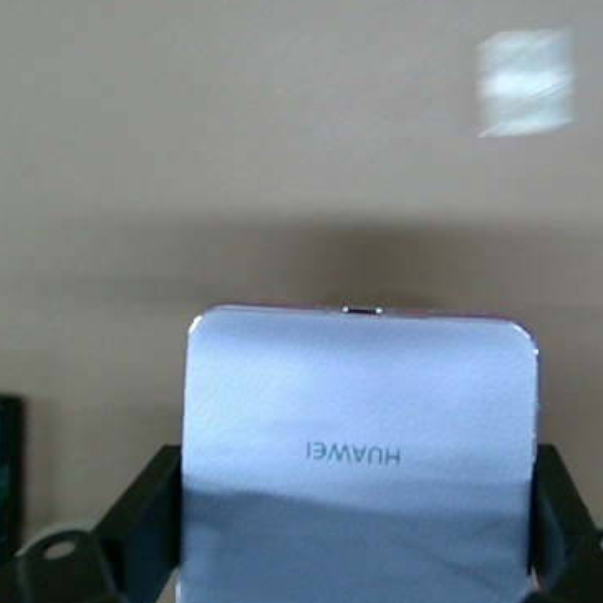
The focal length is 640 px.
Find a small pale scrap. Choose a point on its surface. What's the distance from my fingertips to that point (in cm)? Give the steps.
Where the fingertips would meet: pixel (357, 467), depth ~ 16.4 cm
Small pale scrap: pixel (522, 67), depth ~ 20.4 cm
Forward = object depth - fingertip depth = 20.4 - 16.4 = 4.0 cm
Right of the fingertips ~ 5.0 cm
Down from the fingertips ~ -11.2 cm
Total distance = sqrt(forward**2 + right**2 + down**2) = sqrt(4.0**2 + 5.0**2 + (-11.2)**2) = 12.9 cm
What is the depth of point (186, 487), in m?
0.132
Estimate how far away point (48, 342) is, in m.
0.218
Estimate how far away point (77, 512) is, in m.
0.225
